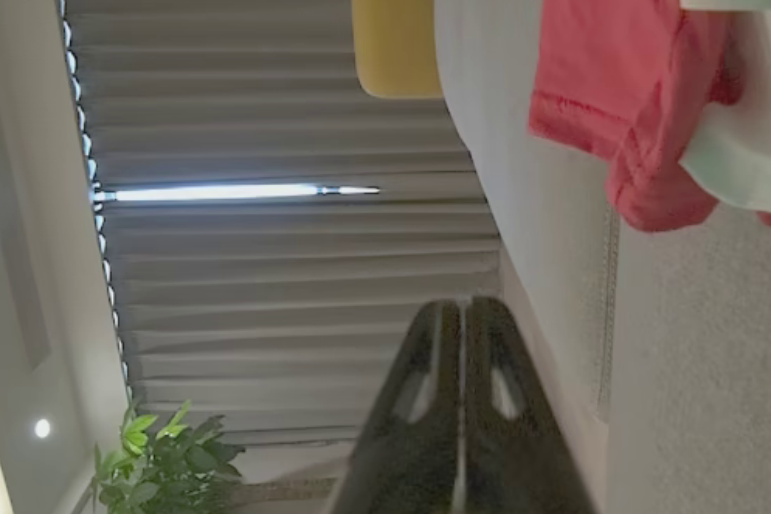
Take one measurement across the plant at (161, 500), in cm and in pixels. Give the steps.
True span ≈ 57.0 cm
Edge pixels: (100, 505), (230, 495)
Span in pixels = √((230 - 100)² + (505 - 495)²) = 130 px
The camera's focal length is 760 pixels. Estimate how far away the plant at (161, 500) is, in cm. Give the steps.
Distance = focal length × true span / span in pixels = 760 × 57.0 / 130 = 333.2 cm
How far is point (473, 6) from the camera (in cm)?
122.0
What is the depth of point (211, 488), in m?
3.51
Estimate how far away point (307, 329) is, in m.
4.10
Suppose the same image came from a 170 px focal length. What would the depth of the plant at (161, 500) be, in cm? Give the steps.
Distance = focal length × true span / span in pixels = 170 × 57.0 / 130 = 74.5 cm
